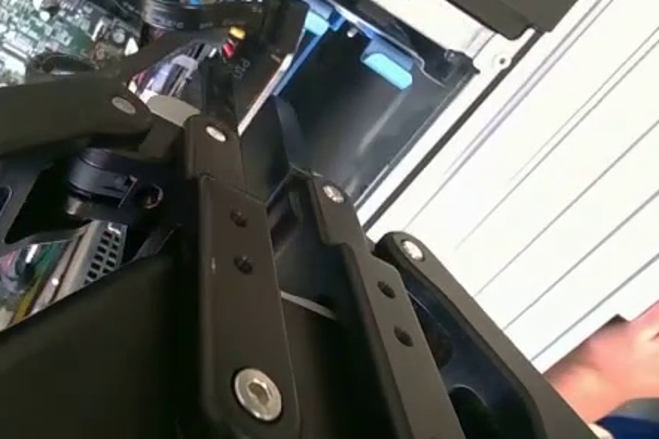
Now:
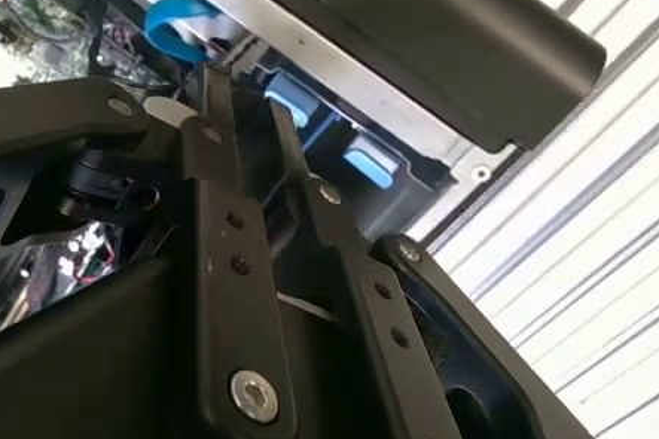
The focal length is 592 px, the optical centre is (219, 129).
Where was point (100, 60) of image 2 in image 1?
[40, 1]
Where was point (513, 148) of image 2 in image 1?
[532, 32]
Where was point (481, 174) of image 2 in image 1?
[501, 62]
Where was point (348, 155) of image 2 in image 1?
[366, 59]
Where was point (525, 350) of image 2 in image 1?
[473, 237]
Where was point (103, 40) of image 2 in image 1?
out of view
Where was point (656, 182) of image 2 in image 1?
[581, 69]
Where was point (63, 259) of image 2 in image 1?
hidden
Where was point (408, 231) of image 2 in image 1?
[430, 127]
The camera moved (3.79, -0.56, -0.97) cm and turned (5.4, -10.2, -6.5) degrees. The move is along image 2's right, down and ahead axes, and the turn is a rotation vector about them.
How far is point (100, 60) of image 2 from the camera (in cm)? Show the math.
In image 1: (40, 1)
Lens distortion: small
Corrected for the turn = (40, 1) rotated by (-5.4, 10.2, 6.5) degrees = (164, 49)
Shift in x = 164 − 100 = 64 px
Pixels from centre = 164 − 219 = -55 px
Depth = (focal length × move right − pixels from centre × move ahead) ÷ shift = (592 × 3.79 − (-55) × (-0.97)) ÷ 64 = (2243.68 − 53.35) ÷ 64 = 2190.33 ÷ 64 = 34.2 cm
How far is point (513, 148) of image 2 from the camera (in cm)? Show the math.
In image 1: (532, 32)
Lens distortion: small
Corrected for the turn = (532, 32) rotated by (-5.4, 10.2, 6.5) degrees = (686, 127)
Shift in x = 686 − 513 = 173 px
Pixels from centre = 686 − 219 = 467 px
Depth = (focal length × move right − pixels from centre × move ahead) ÷ shift = (592 × 3.79 − 467 × (-0.97)) ÷ 173 = (2243.68 − (-452.99)) ÷ 173 = 2696.67 ÷ 173 = 15.6 cm
